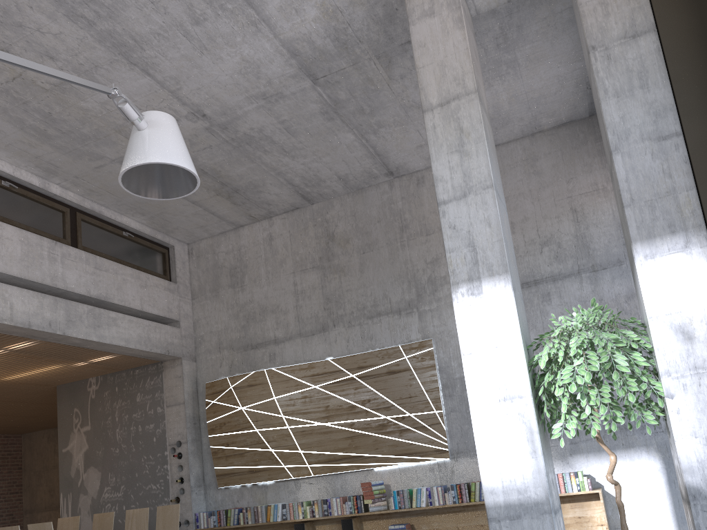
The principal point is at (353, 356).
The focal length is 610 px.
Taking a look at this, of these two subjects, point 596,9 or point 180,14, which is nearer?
point 596,9

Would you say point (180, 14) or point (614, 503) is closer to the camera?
point (180, 14)

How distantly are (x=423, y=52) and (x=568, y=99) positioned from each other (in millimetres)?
3158

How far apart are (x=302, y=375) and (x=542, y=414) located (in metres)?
4.76

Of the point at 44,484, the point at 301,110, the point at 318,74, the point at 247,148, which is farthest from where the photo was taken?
the point at 44,484

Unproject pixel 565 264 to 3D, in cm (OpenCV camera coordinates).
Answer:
(250, -108, 716)

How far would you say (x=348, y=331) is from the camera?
820 cm

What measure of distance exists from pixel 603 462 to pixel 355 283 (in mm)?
3813

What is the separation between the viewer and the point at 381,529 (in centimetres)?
764

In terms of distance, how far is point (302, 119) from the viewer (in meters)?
6.62

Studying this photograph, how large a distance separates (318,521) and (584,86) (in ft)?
20.0

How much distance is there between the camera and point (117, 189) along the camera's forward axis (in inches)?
299

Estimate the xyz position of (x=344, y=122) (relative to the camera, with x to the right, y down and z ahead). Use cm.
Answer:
(-10, -261, 677)

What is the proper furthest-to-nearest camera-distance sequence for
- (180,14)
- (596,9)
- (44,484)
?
1. (44,484)
2. (180,14)
3. (596,9)

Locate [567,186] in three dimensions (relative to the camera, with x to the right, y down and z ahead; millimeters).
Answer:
(2573, -2035, 7267)

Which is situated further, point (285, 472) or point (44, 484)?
point (44, 484)

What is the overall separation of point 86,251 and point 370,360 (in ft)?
12.7

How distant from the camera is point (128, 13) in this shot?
4.89 metres

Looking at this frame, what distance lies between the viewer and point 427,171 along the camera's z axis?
8.03 m

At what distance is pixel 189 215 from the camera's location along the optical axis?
8558mm

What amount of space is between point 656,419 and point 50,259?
256 inches

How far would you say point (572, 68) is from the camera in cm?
631

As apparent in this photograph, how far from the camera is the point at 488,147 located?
13.8 ft
